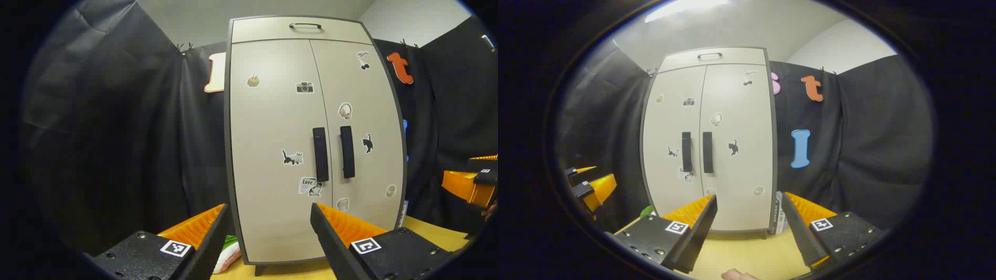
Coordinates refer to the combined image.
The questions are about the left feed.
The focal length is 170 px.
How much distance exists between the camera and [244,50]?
1.373 feet

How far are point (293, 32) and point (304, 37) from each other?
40 millimetres

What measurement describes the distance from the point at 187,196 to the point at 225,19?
88.49 inches

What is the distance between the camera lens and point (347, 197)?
1.126 ft

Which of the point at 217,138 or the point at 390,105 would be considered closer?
the point at 390,105

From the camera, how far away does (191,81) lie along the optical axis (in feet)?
2.814

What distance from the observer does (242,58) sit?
16.34 inches

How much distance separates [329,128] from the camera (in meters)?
0.368

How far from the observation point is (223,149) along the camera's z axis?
31.33 inches

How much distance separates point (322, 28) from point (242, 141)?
0.484 metres

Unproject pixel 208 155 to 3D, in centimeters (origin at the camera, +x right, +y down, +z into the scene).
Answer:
(-20.1, 8.7, 80.7)

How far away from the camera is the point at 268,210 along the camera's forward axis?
1.233 ft

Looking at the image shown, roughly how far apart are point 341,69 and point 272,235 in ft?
1.790

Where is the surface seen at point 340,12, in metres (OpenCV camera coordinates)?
(1.152, -1.932, 1.333)

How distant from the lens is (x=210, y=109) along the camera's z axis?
2.687ft

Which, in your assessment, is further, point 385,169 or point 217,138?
point 217,138

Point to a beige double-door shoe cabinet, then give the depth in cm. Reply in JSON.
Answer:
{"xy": [300, 113], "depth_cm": 38.1}

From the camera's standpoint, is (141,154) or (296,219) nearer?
(296,219)
